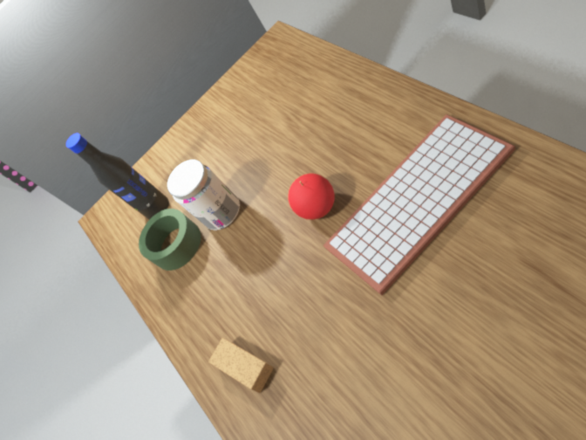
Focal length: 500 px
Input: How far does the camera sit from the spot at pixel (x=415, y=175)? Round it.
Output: around 80 cm
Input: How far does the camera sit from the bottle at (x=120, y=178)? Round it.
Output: around 92 cm
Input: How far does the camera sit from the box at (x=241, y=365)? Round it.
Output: around 75 cm
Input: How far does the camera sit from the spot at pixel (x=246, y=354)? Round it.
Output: around 75 cm
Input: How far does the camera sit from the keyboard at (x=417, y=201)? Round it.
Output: around 77 cm
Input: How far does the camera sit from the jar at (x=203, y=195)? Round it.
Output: around 85 cm
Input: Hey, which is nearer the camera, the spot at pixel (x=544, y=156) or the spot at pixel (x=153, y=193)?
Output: the spot at pixel (x=544, y=156)
